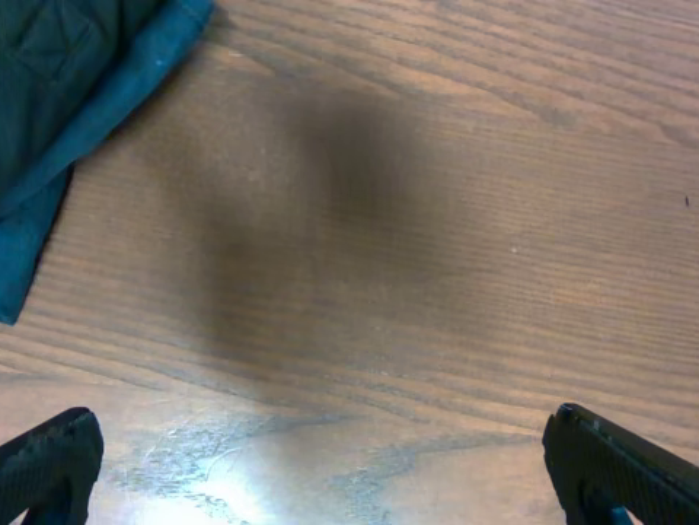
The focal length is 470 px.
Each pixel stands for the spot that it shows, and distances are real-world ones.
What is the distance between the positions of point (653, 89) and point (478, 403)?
22.6cm

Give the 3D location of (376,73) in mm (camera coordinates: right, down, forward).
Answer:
(15, -111, 279)

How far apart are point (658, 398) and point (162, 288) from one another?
0.271 meters

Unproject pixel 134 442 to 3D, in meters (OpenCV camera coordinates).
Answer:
(-0.103, 0.086, 0.220)

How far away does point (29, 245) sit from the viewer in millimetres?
217

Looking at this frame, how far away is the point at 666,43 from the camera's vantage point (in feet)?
1.027

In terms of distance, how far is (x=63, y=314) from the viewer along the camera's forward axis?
227mm

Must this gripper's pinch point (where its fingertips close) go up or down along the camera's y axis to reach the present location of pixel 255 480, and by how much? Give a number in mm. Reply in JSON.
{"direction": "down", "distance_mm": 71}

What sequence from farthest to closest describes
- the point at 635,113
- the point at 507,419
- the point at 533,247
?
the point at 635,113 → the point at 533,247 → the point at 507,419

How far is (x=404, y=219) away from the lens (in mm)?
263

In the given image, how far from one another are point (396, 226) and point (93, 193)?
16.2cm

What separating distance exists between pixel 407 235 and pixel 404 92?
0.087m

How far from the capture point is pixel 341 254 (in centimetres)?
25.4

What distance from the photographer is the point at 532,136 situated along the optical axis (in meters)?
0.285

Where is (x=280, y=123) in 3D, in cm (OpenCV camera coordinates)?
(-3.9, -7.8, 26.4)

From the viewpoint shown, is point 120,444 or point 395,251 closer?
point 120,444

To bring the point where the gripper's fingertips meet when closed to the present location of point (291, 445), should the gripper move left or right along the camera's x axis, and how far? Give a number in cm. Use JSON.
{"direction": "left", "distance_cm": 2.3}

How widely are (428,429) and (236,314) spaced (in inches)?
4.47

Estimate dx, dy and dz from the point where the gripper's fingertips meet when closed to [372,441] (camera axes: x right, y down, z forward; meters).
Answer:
(0.017, 0.055, 0.141)

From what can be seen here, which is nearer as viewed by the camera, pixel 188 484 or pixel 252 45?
pixel 188 484

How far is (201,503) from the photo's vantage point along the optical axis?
0.219m

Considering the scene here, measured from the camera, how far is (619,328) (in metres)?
0.267

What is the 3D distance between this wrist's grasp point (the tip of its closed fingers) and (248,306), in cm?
15.3

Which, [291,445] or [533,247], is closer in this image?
[291,445]

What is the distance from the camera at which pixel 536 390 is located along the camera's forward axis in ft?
0.831

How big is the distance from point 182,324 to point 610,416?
0.229 m

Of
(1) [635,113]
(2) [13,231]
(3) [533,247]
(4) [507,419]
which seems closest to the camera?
(2) [13,231]
